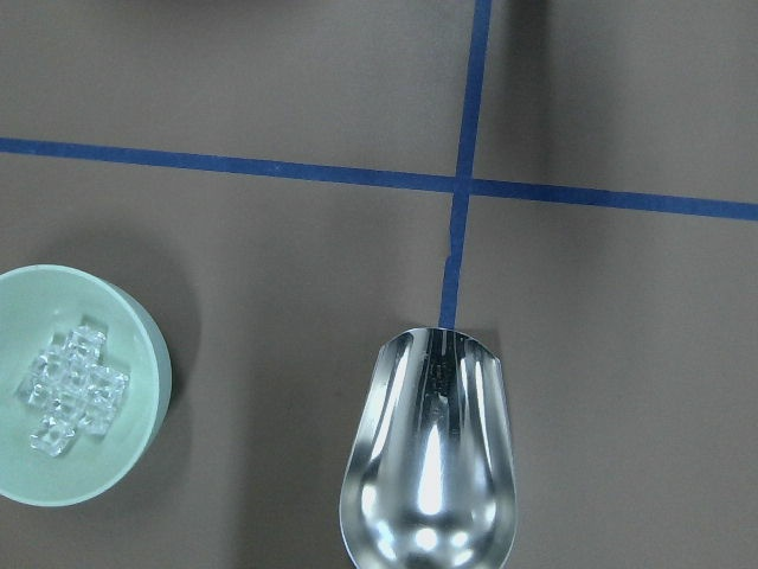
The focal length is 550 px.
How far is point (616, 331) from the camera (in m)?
0.332
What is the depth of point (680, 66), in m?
0.329
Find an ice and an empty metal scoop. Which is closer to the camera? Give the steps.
Ice: at (72, 391), depth ≈ 36.0 cm
Empty metal scoop: at (431, 474), depth ≈ 30.6 cm
Depths: 30.6 < 36.0
Closer to the camera: empty metal scoop
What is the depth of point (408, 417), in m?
0.319
